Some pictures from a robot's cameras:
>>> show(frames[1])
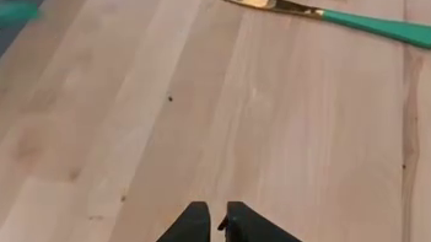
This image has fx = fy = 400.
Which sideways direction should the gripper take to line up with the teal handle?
Right.

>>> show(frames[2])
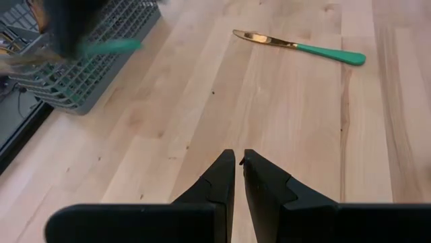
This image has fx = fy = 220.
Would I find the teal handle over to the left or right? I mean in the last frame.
Right.

